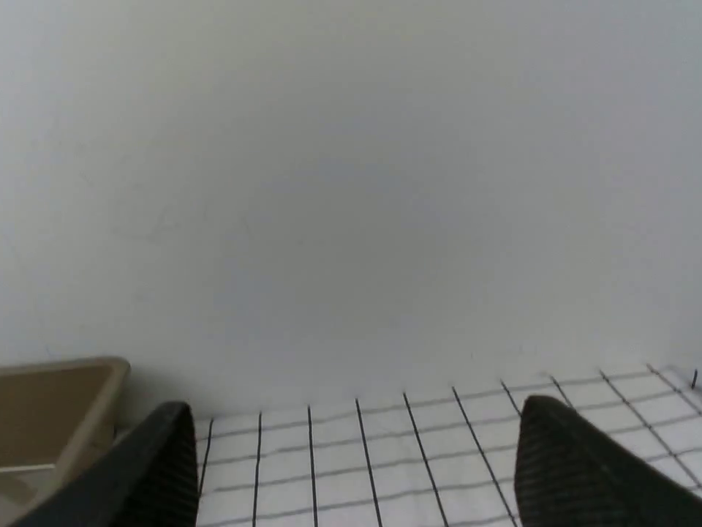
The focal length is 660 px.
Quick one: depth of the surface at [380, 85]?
About 55.2 cm from the camera.

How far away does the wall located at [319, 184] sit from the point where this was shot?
Approximately 57.9 cm.

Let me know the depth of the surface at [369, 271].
Somewhere near 60.8 cm.

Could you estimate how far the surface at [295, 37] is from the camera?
I'd estimate 53.6 cm.

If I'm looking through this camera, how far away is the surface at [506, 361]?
Approximately 64.4 cm.

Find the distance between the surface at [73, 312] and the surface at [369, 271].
I'd say 27.8 cm.

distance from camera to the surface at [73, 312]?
Depth: 61.1 cm.

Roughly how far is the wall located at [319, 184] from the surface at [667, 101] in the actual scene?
approx 29.9 cm

